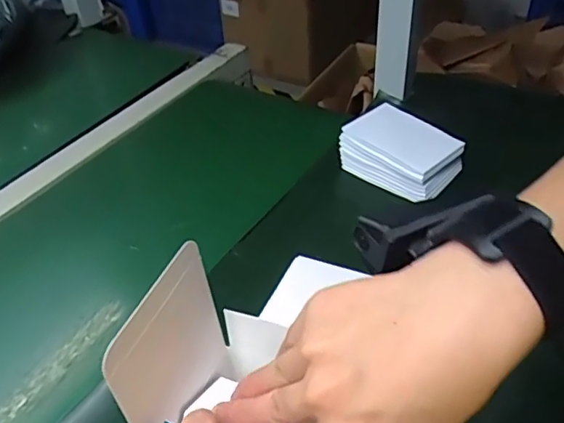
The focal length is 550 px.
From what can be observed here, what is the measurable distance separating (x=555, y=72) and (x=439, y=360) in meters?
0.945

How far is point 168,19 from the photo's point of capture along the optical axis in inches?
82.14

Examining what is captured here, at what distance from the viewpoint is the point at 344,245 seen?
0.549 metres

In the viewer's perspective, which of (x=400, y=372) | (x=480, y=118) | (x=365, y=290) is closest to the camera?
(x=400, y=372)

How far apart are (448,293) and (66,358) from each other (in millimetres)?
344

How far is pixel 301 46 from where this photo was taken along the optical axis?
1.937 m

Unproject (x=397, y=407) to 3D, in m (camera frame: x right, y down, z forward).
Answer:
(0.045, 0.075, 0.210)

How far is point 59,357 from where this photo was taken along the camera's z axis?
1.450ft

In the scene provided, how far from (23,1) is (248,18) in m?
1.029

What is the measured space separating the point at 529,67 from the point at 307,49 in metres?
0.974

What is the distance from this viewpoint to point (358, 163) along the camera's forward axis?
57.5 centimetres

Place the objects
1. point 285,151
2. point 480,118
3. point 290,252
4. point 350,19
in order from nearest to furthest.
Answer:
1. point 290,252
2. point 480,118
3. point 285,151
4. point 350,19

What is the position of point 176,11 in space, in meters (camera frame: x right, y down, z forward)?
(-0.392, -0.747, 2.039)

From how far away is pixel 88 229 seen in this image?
891 mm

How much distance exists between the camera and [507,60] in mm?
1092

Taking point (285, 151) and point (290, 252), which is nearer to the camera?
point (290, 252)

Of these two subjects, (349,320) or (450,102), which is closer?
(349,320)

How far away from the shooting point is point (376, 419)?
0.214 metres

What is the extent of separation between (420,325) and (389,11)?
48.6 cm

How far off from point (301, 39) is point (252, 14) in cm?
19.6

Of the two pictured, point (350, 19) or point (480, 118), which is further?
point (350, 19)

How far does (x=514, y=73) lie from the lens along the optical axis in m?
1.120

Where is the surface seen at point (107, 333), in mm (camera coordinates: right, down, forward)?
(-147, 102, 460)
